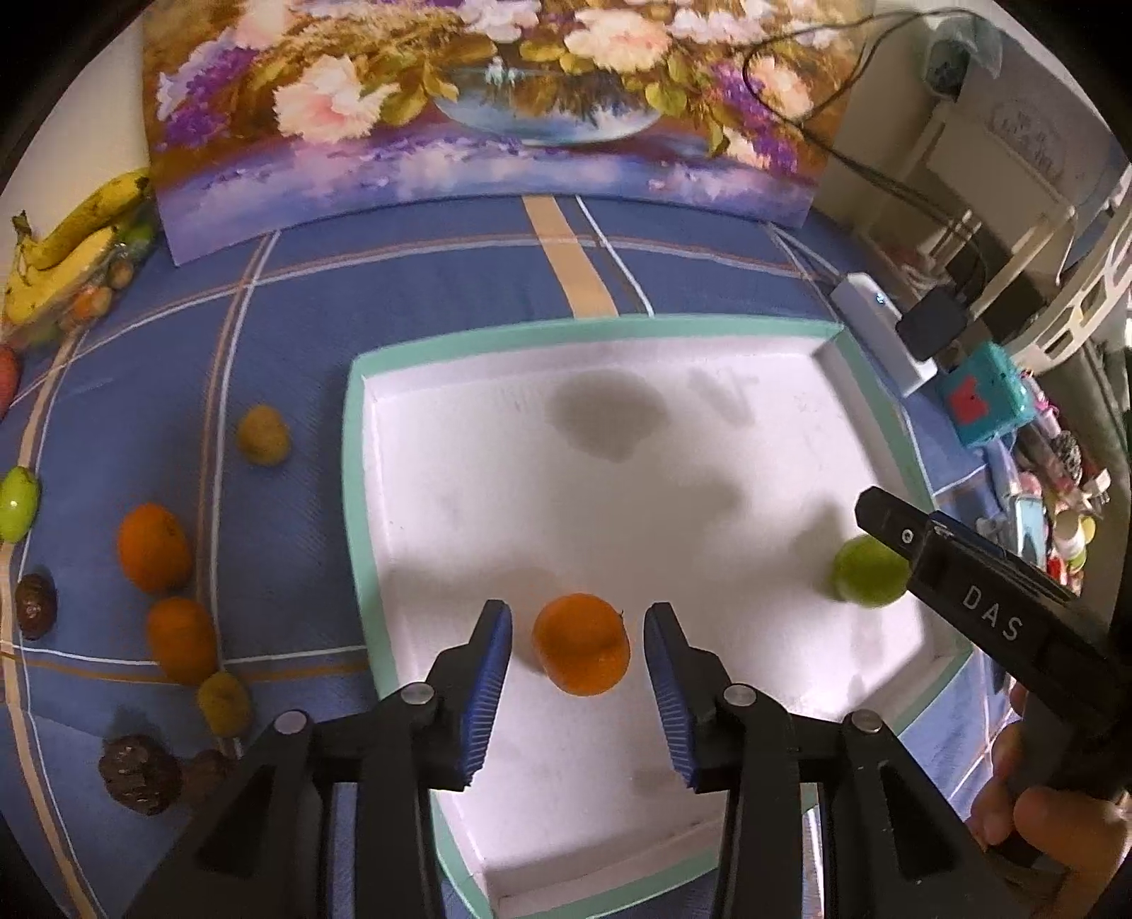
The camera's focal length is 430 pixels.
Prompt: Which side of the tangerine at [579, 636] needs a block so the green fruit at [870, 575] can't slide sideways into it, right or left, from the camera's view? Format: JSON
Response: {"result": "right"}

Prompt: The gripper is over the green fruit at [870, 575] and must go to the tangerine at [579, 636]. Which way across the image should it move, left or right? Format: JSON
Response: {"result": "left"}

